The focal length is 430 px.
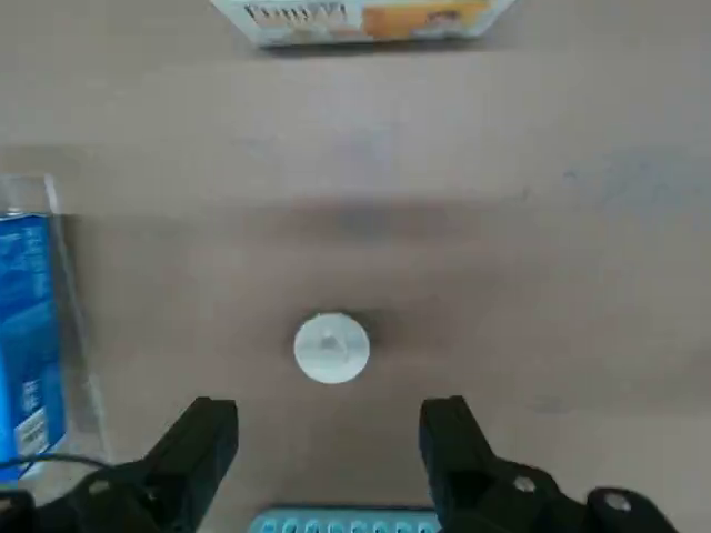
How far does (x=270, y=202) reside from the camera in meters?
0.320

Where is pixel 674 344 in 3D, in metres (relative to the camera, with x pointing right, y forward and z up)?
(0.253, 0.341, -0.059)

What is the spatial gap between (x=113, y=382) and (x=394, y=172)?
0.290m

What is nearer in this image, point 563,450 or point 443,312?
point 443,312

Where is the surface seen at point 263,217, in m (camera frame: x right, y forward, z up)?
(-0.071, 0.323, 0.041)

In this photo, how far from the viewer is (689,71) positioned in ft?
0.958

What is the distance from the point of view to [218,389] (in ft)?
1.178

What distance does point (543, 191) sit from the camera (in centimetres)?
31.4

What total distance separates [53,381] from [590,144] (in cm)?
43.0

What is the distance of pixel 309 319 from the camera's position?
1.123ft

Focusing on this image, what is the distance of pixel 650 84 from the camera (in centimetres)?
29.5

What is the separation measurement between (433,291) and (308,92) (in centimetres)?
17.3

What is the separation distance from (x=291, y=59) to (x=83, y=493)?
284 millimetres

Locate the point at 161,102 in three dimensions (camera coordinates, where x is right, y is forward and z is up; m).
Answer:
(-0.141, 0.304, 0.120)

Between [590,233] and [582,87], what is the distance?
0.343 ft

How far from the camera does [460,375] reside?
0.352 meters

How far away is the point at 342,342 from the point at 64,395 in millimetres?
244

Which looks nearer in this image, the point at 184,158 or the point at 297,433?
the point at 184,158

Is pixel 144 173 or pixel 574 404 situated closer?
pixel 144 173

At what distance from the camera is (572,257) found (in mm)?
326

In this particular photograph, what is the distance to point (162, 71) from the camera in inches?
11.78
